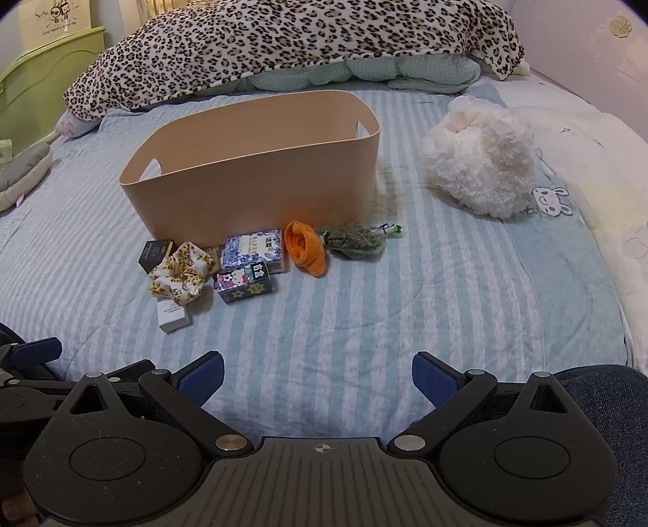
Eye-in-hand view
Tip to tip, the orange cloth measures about 68 mm.
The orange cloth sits 319 mm from the camera.
